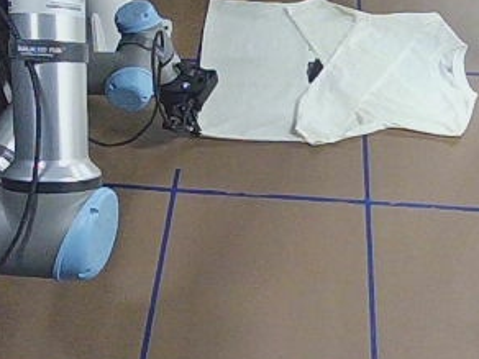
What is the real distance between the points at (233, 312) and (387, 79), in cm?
70.3
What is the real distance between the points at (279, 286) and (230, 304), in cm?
9.8
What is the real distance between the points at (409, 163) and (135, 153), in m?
0.59
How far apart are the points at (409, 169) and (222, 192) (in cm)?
40.1
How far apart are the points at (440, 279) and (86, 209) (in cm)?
70.7
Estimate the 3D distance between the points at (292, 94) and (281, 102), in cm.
4.0
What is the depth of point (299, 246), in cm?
117.8
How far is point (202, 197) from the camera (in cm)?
124.1
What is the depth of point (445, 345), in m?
1.06
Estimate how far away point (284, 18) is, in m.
1.57
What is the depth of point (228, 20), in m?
1.56
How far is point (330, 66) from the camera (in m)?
1.46
